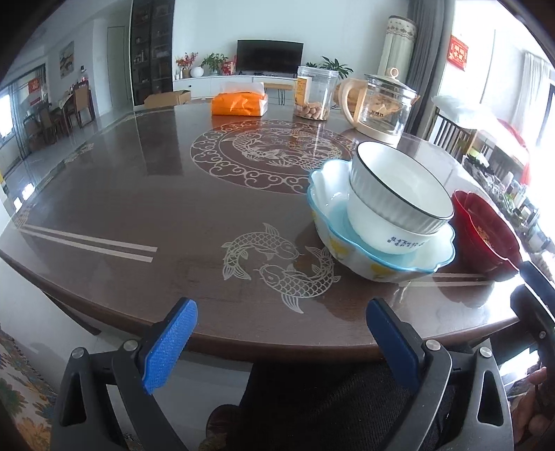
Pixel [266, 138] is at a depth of 41.3 centimeters.
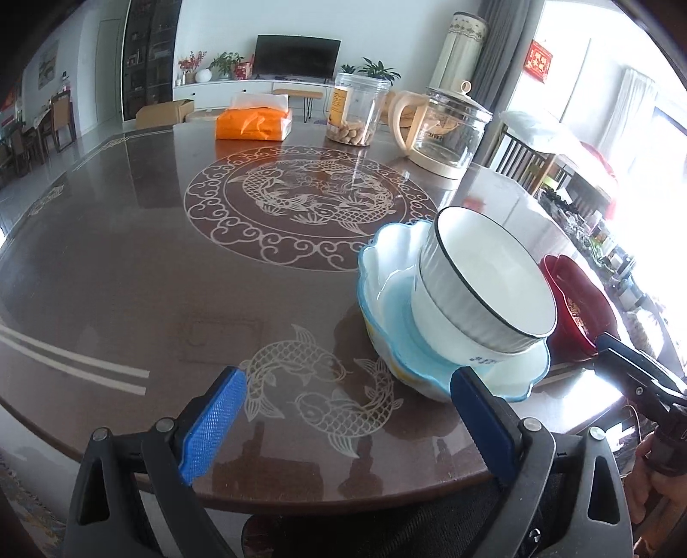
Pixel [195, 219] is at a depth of 25.4 centimeters.
